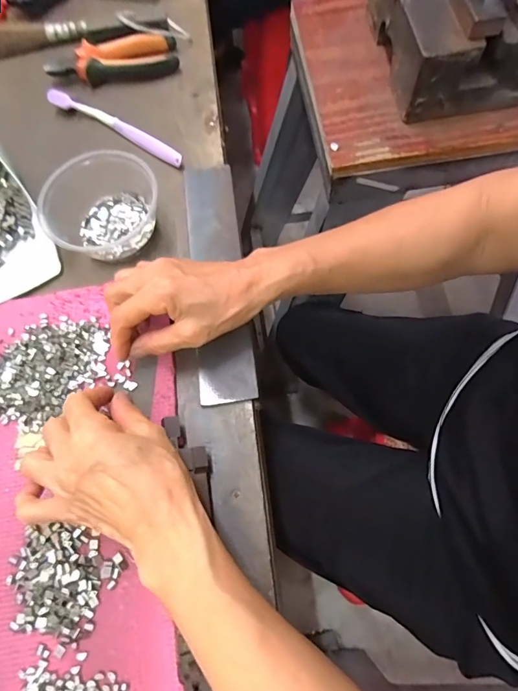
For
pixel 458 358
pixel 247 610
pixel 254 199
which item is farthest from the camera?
pixel 254 199

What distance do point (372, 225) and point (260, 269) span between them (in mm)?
105

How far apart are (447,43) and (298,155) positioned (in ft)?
1.416

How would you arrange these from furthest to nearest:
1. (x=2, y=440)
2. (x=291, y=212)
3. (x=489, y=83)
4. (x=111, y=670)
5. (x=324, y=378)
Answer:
(x=291, y=212), (x=324, y=378), (x=489, y=83), (x=2, y=440), (x=111, y=670)

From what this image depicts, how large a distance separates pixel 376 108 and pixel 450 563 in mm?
507

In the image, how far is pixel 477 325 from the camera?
529 mm

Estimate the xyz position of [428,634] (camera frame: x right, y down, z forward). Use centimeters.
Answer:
(17.4, 29.5, 41.6)

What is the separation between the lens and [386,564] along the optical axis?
0.410m

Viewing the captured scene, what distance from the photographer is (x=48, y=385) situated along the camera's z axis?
342mm

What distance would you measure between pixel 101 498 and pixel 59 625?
11.5 cm

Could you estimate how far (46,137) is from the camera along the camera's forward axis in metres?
0.474

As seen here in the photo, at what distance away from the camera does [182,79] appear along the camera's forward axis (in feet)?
1.560

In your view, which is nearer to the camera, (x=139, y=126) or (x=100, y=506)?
(x=100, y=506)

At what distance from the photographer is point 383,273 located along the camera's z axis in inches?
13.46

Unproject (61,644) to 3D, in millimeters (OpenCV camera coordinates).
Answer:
(-138, 209, 285)

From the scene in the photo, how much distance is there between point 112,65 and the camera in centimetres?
46.8

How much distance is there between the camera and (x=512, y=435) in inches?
12.91

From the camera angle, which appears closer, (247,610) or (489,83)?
(247,610)

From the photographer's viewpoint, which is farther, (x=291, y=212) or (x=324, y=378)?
(x=291, y=212)

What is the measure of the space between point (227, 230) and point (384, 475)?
0.315 meters

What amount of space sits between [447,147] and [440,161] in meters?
0.018

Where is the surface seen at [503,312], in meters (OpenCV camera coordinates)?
(0.507, -0.069, 0.845)

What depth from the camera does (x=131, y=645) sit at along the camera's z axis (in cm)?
28.4
